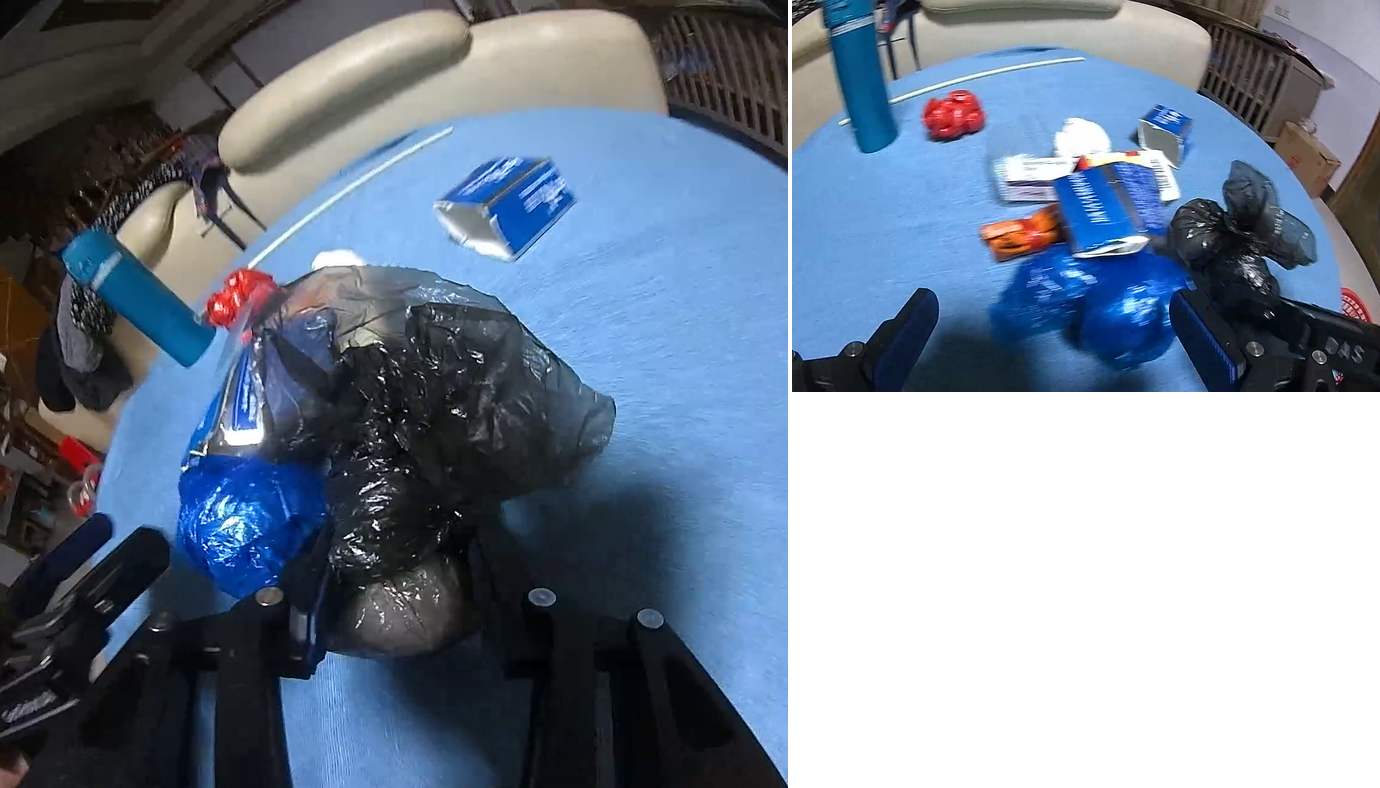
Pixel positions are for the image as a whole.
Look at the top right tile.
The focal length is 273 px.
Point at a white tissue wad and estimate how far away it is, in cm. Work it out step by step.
Pixel: (1081, 135)
Opposite edges: (1054, 137), (1109, 137)
Span in pixels = 1109 - 1054 = 55 px
Actual span: about 5.7 cm
Depth = focal length * actual span / span in pixels = 273 * 5.7 / 55 = 28.3 cm
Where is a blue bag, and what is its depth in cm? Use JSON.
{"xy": [1123, 321], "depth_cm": 12.6}
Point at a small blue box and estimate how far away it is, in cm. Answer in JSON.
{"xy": [1165, 128], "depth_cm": 29.7}
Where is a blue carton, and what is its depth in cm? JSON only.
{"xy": [1101, 210], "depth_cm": 16.1}
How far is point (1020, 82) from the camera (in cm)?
46.1
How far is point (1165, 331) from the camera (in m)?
0.127
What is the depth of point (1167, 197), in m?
0.200
